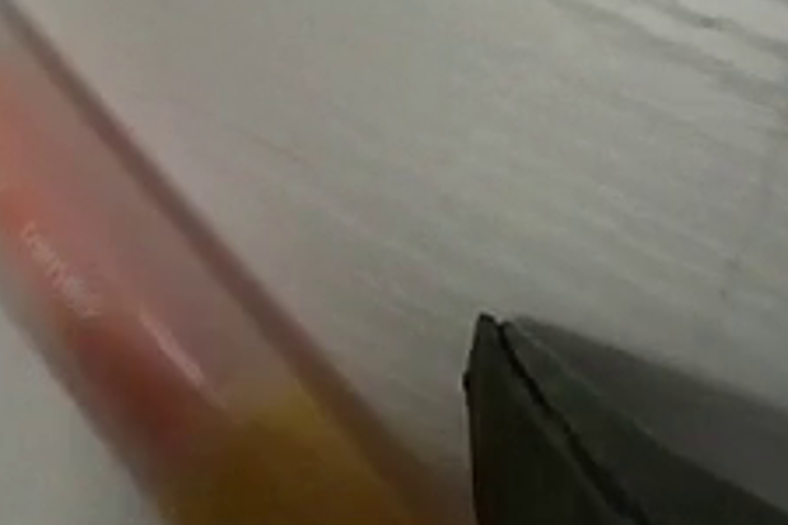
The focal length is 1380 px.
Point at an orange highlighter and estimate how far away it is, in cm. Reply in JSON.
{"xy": [264, 481], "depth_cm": 15.4}
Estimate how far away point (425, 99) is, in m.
0.151
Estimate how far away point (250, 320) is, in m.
0.163
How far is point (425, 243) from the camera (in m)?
0.152
